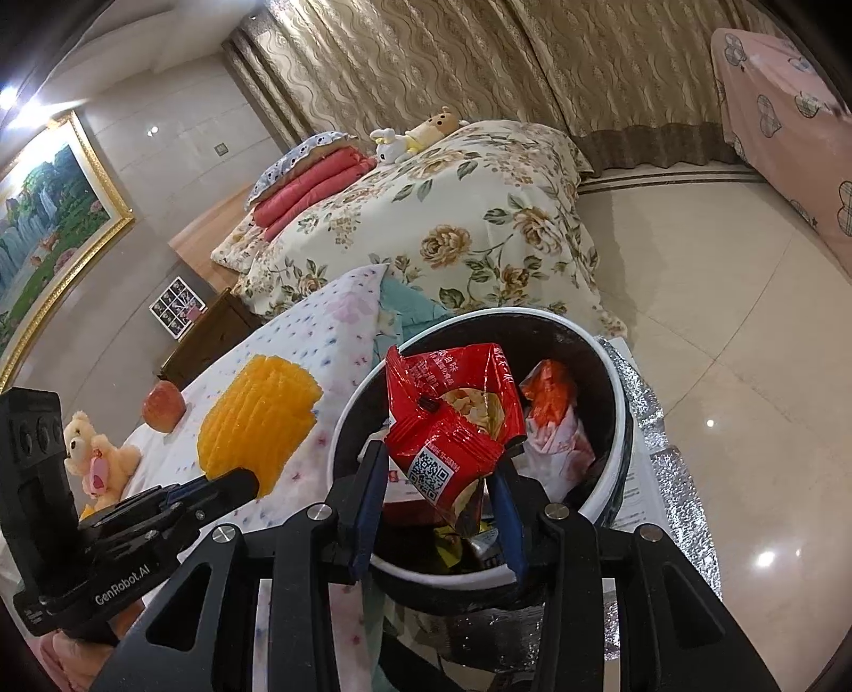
Can you estimate how wide the red snack bag located at (445, 455) actually is?
A. 4 inches B. 2 inches C. 1 inch D. 8 inches
B.
please estimate depth for the apple
A. 27 inches B. 16 inches
B.
As seen in the photo, which lies farther from the camera: the round bin or the red snack bag located at (445, 455)?
A. the red snack bag B. the round bin
B.
